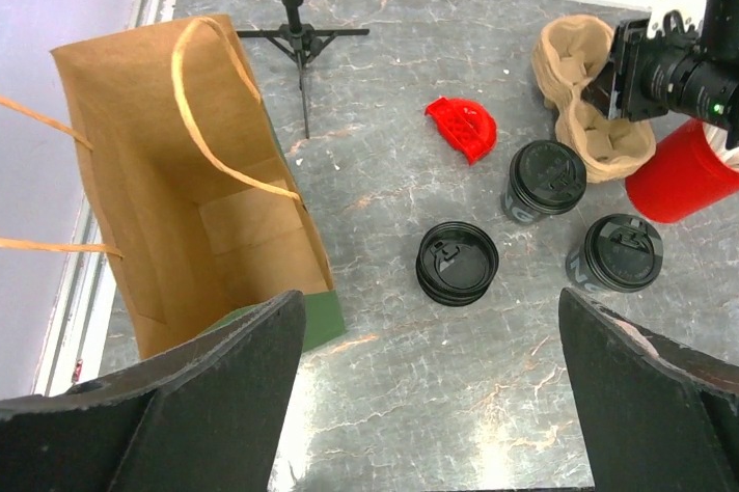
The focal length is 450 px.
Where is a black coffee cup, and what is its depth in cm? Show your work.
Pixel: (546, 170)
Endpoints: (509, 175), (583, 194)
Size in the image = √((583 - 509)² + (194 - 175)²) = 76 px
True size ≈ 8.4 cm
Distance from the camera = focal length · true size / size in the image = 450 · 8.4 / 76 = 49.7 cm
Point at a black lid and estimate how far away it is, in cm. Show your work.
Pixel: (457, 258)
Endpoints: (437, 300), (474, 226)
Size in the image = √((474 - 437)² + (300 - 226)²) = 83 px
True size ≈ 9.9 cm
Distance from the camera = focal length · true size / size in the image = 450 · 9.9 / 83 = 53.7 cm
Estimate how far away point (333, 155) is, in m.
0.578
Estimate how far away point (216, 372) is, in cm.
8.8
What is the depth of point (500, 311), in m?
0.555
